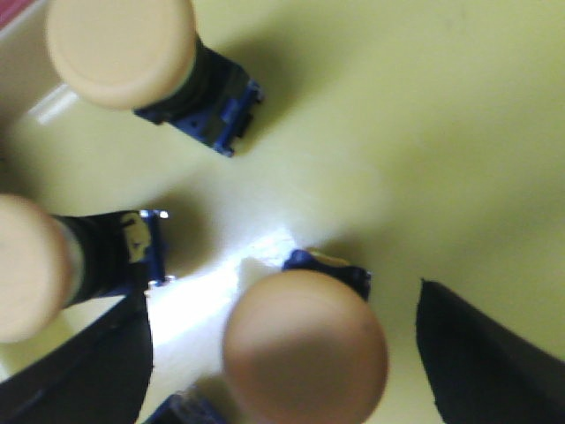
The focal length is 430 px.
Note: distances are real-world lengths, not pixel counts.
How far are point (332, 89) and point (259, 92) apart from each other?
3.1cm

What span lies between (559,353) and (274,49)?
15.6 centimetres

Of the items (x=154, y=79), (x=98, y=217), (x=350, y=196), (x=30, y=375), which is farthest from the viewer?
(x=350, y=196)

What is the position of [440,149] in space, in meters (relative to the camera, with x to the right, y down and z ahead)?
(0.061, -0.020, 0.166)

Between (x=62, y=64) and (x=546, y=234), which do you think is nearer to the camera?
(x=62, y=64)

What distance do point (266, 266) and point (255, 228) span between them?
16 millimetres

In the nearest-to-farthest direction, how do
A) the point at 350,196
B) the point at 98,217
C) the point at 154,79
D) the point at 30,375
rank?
the point at 30,375, the point at 154,79, the point at 98,217, the point at 350,196

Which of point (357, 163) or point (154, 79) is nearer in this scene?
point (154, 79)

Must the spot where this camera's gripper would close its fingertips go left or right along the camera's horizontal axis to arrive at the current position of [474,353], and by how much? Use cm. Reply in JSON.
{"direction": "right", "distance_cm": 3.5}

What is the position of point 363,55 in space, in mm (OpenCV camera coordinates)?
(33, -58, 172)

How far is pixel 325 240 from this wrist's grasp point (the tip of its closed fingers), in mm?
59

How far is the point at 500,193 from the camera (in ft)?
0.530

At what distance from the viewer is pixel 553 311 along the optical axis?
15.7 centimetres

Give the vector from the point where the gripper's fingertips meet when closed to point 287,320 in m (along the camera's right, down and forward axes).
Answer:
(-0.001, -0.006, -0.022)

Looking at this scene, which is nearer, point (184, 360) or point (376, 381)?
point (376, 381)

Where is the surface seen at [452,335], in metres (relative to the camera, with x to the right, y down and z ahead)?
(0.037, 0.029, 0.094)

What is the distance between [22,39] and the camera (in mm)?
168

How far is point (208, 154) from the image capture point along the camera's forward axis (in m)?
0.180

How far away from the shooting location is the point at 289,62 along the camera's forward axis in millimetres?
176

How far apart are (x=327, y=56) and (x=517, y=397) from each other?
138 mm

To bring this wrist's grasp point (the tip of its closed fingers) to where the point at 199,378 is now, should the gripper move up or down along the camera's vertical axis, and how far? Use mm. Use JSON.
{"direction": "down", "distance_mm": 40}

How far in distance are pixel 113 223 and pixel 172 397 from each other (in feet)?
0.237

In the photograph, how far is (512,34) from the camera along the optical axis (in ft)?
0.536

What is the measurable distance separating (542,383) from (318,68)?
136 millimetres

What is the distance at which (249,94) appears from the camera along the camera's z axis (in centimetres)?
15.5

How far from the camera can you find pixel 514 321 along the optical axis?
159mm

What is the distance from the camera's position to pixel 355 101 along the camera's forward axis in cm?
17.2
